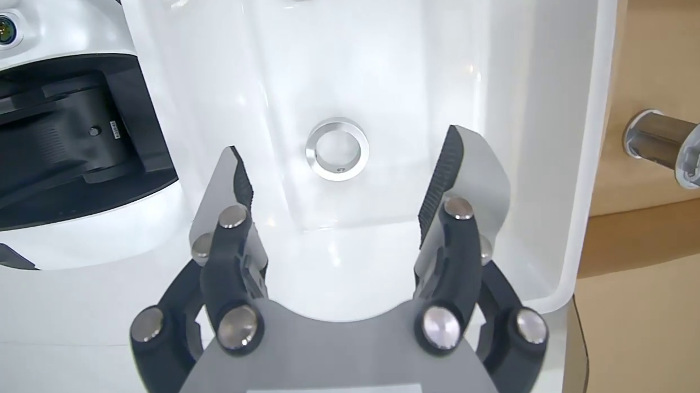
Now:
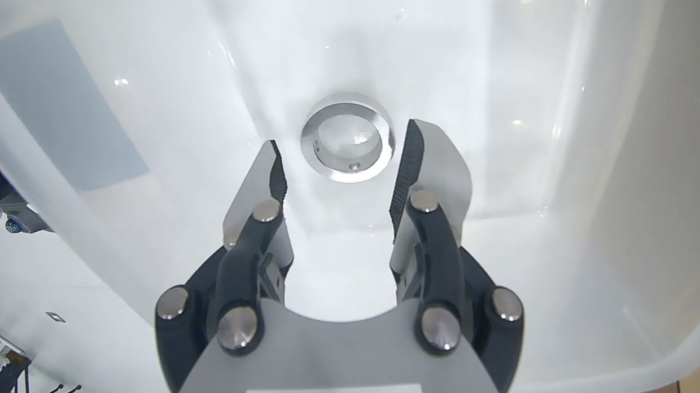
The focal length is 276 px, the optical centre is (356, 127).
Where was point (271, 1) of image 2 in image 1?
[296, 60]
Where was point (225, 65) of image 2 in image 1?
[257, 99]
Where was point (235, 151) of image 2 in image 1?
[252, 164]
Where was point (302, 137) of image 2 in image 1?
[306, 148]
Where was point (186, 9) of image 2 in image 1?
[237, 61]
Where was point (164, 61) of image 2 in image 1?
[213, 94]
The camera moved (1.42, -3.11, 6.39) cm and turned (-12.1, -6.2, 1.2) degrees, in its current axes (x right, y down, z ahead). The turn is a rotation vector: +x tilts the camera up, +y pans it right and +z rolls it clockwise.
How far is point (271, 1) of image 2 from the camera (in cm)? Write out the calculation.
Same point in image 1: (296, 60)
Lens distortion: small
Corrected for the turn = (296, 60) rotated by (12.1, 6.2, -1.2) degrees = (321, -3)
Disparity in x = 321 - 271 = 50 px
Pixels from centre = 321 - 356 = -35 px
Depth = (focal length · move right - pixels from centre · move ahead) / disparity = (276 · 1.42 - (-35) · 6.39) / 50 = (391.92 - (-223.65)) / 50 = 615.57 / 50 = 12.3 cm
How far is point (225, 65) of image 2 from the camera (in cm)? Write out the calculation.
Same point in image 1: (257, 99)
Lens distortion: small
Corrected for the turn = (257, 99) rotated by (12.1, 6.2, -1.2) degrees = (285, 42)
Disparity in x = 285 - 225 = 60 px
Pixels from centre = 285 - 356 = -71 px
Depth = (focal length · move right - pixels from centre · move ahead) / disparity = (276 · 1.42 - (-71) · 6.39) / 60 = (391.92 - (-453.69)) / 60 = 845.61 / 60 = 14.1 cm
